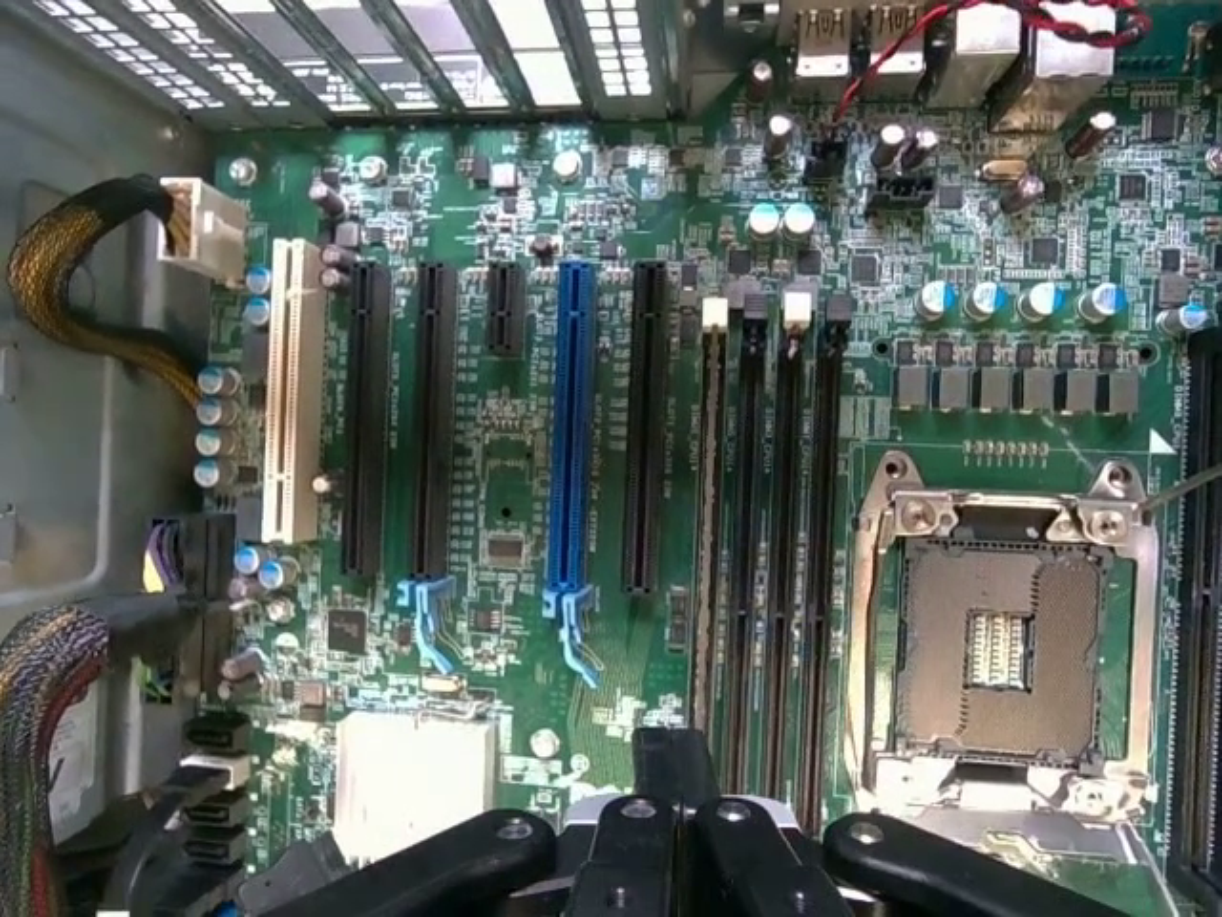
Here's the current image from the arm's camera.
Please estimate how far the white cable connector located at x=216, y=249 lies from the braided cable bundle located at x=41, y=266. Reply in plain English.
roughly 2.2 inches
